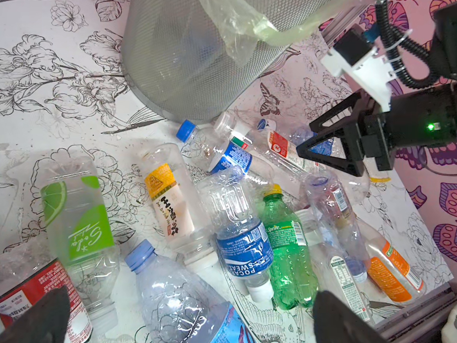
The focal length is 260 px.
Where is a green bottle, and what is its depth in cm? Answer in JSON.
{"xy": [292, 275], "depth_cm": 33.8}
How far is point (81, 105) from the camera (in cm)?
37.4
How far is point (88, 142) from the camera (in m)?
0.355
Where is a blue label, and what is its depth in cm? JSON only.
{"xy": [245, 251], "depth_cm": 32.0}
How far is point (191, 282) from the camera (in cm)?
30.5
